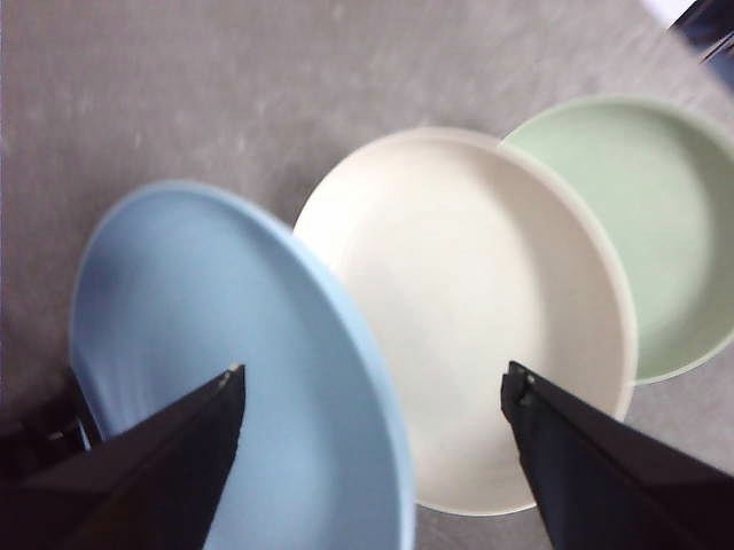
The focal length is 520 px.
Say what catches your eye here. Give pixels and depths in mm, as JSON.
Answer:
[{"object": "blue plate", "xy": [205, 344], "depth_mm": 227}, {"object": "cream-white plate", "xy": [470, 309], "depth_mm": 284}, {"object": "sage-green plate", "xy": [654, 217], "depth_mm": 362}]

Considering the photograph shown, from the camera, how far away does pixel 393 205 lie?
296 millimetres

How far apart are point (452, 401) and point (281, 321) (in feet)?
0.430

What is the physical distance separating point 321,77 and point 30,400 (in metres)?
0.347

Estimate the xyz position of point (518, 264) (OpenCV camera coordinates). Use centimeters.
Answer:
(7.3, -0.6, 26.6)

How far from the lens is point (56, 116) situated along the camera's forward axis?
14.60 inches

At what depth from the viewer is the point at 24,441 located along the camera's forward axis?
254 millimetres

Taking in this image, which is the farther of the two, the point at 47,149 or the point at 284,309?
the point at 47,149

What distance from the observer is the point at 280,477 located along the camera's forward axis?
0.211 metres

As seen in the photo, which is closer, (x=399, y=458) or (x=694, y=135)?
(x=399, y=458)

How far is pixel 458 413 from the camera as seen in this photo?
288 mm

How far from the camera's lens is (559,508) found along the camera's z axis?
0.343 feet

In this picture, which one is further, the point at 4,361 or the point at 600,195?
the point at 600,195

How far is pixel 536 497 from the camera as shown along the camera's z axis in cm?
11.5

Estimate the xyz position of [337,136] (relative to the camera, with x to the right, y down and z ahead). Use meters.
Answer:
(-0.033, -0.121, 0.454)

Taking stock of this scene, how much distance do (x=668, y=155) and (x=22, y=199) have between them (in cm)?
42.4

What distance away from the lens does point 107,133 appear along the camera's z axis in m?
0.379

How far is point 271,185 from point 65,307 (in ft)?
0.547
